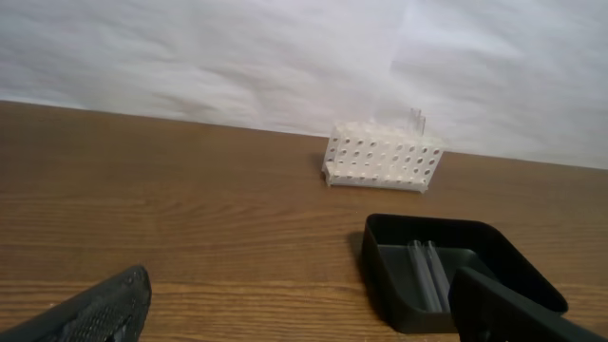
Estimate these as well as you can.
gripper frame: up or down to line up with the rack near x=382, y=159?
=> down
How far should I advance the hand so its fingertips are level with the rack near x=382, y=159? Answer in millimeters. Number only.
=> 393
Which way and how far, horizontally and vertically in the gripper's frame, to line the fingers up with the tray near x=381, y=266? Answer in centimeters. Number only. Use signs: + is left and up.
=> (-7.6, -15.6)
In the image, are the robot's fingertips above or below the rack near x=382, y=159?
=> Below.
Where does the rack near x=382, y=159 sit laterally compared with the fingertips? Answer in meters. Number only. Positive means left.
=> -0.112
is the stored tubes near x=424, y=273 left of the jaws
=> No.
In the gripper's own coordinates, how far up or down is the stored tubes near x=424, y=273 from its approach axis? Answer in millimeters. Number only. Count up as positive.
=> -193
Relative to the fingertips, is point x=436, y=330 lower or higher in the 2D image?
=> Lower.
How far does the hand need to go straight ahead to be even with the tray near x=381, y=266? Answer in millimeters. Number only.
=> 176
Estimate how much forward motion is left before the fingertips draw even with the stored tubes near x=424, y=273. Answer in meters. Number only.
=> 0.207
